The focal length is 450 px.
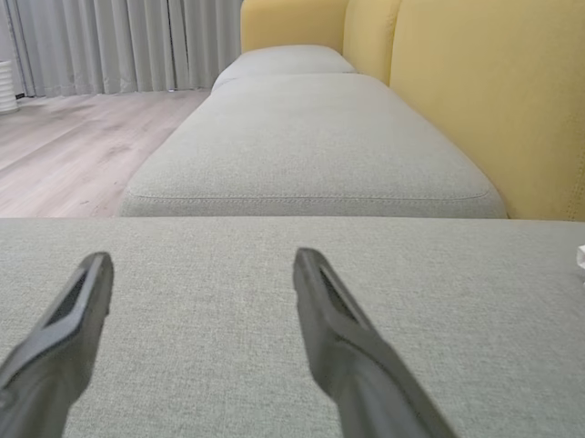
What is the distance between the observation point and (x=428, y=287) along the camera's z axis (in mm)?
362

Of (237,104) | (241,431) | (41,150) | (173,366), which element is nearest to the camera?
(241,431)

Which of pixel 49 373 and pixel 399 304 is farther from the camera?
pixel 399 304

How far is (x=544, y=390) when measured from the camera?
0.28m

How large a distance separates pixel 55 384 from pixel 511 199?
0.72m

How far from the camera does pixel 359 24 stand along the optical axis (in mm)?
2130

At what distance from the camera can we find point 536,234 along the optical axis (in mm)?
464

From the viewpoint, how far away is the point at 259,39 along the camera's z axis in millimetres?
2782

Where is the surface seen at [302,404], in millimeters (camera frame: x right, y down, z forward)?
(5, 101, 246)

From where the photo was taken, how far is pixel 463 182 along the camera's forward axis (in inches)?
27.27

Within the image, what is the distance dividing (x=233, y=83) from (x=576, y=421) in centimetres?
139.3

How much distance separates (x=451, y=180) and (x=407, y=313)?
40.9 cm

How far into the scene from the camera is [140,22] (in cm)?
341.8

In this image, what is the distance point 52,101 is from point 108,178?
2.24m

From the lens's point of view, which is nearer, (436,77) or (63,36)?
(436,77)

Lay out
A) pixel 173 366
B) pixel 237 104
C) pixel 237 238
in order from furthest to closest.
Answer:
pixel 237 104, pixel 237 238, pixel 173 366

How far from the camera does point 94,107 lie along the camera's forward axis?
303.0 centimetres

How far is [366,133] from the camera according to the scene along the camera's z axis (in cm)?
83.6

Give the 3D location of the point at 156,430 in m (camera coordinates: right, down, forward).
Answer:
(-0.070, 0.110, 0.222)

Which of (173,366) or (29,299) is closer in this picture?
(173,366)

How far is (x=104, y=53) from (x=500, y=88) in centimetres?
349.0

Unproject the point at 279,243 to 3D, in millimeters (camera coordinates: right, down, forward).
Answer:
(-12, 23, 417)

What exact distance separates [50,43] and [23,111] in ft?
2.68
